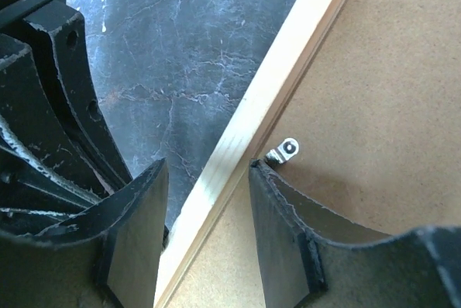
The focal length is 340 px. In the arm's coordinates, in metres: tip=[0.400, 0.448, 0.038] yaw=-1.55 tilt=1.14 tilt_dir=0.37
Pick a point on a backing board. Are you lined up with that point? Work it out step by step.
Backing board: at (428, 97)
Spot straight below the gripper: (223, 167)
Offset right in the image ≈ 0.084 m
Offset up in the image ≈ 0.024 m
Image right, in the arm's axes = (cos(yaw), sin(yaw)) = (cos(-1.55), sin(-1.55)) = (0.021, -1.000)
Image up, in the arm's axes = (-sin(yaw), cos(yaw)) = (1.000, 0.021)
Move = offset right · image right + offset up · image up = 0.084 · (0.021, -1.000) + 0.024 · (1.000, 0.021) = (0.026, -0.083) m
New position = tip + move = (0.400, 0.448) + (0.026, -0.083) = (0.426, 0.365) m
Distance to move = √(0.026² + (-0.083)²) = 0.087 m
Lined up (within 0.02 m)? 0.087 ≥ 0.02, so no
